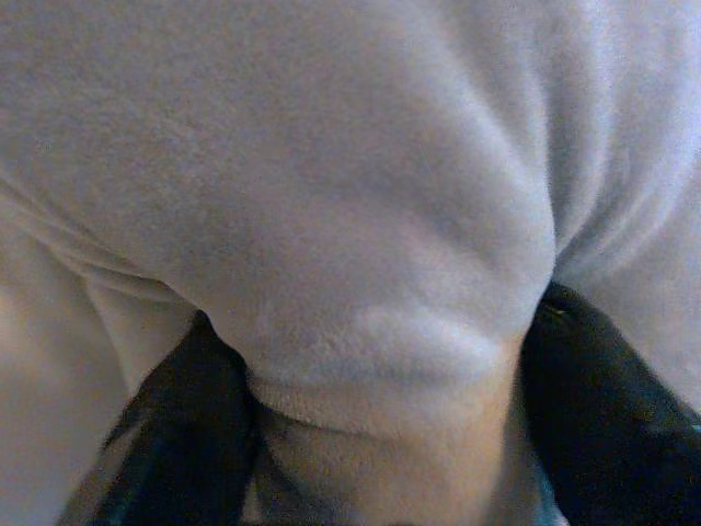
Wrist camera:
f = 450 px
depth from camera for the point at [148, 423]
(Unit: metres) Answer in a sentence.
It's 0.060 metres away.

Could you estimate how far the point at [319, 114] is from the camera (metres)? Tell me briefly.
Roughly 0.056 metres.

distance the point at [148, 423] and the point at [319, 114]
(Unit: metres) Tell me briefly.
0.047 metres

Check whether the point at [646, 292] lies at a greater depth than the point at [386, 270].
Yep.

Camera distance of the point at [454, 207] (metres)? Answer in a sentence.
I'd say 0.060 metres.

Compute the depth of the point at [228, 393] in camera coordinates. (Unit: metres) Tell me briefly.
Around 0.066 metres.

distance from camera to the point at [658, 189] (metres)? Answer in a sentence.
The point at [658, 189] sits about 0.080 metres away.

